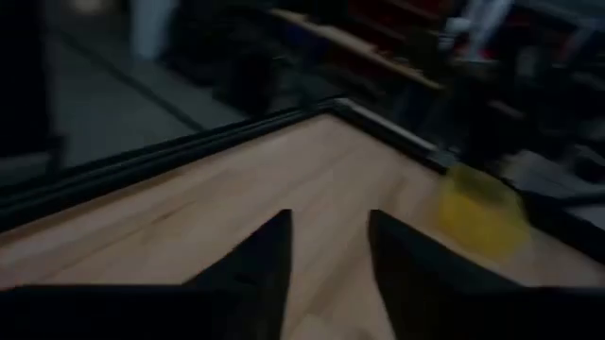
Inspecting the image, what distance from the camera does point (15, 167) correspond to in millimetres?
1378

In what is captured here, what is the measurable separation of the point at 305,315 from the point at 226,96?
2643 mm

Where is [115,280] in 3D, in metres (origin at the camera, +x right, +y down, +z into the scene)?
(-0.166, 0.095, 0.267)

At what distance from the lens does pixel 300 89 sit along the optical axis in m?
3.69

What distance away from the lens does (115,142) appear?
1.78 metres

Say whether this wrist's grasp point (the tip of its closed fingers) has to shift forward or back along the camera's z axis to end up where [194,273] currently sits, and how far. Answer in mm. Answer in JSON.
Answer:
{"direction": "forward", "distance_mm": 188}

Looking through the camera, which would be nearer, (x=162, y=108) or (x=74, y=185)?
(x=74, y=185)

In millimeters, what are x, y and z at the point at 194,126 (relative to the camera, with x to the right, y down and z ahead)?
(-799, -339, 2216)

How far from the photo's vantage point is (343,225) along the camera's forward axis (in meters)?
0.44

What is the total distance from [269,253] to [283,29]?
3887 millimetres

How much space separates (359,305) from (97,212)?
0.969ft

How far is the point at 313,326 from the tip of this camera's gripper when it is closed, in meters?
0.23

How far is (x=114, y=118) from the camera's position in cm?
196.8

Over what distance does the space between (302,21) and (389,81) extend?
41.94 inches

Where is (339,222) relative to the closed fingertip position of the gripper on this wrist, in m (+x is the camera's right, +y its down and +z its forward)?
(0.041, 0.053, 0.332)

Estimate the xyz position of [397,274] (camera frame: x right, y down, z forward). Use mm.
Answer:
(25, 27, 81)

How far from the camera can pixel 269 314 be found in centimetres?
7.0

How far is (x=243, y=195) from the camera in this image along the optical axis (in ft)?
1.38

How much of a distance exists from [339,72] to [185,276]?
150.50 inches

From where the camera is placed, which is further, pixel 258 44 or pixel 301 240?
pixel 258 44

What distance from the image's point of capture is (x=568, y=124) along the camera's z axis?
43.0 centimetres

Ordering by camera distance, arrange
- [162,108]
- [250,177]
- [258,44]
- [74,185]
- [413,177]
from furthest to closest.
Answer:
[258,44], [162,108], [413,177], [250,177], [74,185]

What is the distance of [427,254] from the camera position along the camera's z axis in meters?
0.07

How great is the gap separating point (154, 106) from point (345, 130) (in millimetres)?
1975

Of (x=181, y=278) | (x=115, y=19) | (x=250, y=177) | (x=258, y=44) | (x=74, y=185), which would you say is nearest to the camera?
(x=181, y=278)

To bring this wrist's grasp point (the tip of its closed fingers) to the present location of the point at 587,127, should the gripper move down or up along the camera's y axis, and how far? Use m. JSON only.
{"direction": "up", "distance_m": 0.082}
